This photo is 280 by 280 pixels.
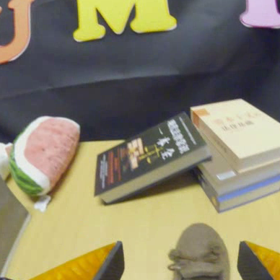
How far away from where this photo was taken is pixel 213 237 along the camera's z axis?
31.0 centimetres

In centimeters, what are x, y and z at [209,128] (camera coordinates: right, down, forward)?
(15.2, -2.9, 49.5)

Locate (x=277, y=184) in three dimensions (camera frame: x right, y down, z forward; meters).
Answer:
(0.286, 0.109, 0.422)

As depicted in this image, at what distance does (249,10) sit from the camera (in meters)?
0.587

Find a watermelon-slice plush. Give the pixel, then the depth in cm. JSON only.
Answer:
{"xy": [45, 152], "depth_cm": 55.6}

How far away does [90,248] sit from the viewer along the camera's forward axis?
393 mm

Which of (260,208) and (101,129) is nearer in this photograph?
(260,208)

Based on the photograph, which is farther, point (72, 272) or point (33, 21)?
point (33, 21)

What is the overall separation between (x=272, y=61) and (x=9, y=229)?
0.947 meters

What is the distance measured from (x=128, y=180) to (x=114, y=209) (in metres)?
0.088

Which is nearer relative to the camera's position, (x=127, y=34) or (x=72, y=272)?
(x=72, y=272)

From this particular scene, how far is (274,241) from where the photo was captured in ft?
1.053

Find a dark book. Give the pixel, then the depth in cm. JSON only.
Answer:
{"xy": [150, 157], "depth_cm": 50.1}

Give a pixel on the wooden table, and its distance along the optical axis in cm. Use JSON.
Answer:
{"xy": [152, 220], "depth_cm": 44.4}

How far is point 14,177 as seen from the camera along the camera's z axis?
0.510 m

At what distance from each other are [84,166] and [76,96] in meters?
0.312

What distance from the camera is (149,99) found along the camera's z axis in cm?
79.8

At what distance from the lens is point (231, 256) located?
0.320 metres

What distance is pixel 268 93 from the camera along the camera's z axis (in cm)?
71.7

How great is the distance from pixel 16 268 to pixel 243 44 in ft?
3.095
